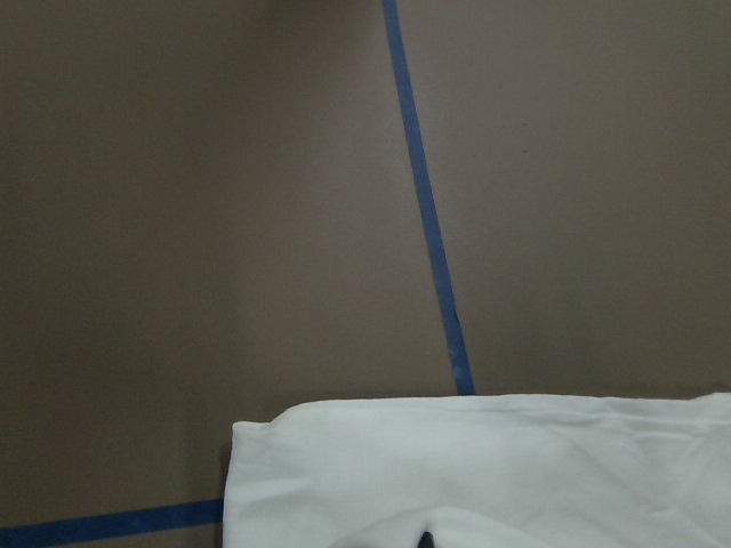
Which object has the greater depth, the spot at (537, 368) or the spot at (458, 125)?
The spot at (458, 125)
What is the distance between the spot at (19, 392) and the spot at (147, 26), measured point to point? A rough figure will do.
22cm
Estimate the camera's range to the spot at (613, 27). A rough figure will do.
38cm
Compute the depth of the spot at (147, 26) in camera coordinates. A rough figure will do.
32cm
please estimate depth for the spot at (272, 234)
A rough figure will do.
29cm
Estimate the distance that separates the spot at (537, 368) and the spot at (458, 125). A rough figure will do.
16cm
